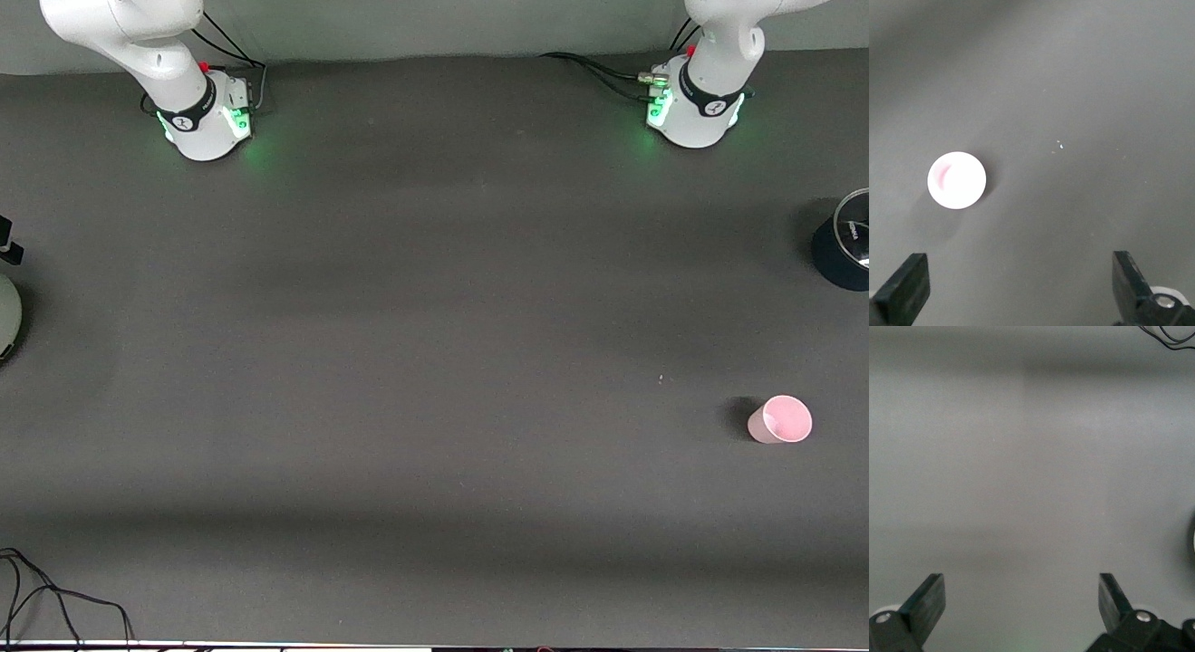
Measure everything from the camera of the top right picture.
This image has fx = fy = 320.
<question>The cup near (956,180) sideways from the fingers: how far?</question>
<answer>12.3 cm left.</answer>
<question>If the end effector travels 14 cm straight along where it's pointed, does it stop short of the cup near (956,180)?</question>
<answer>Yes.</answer>
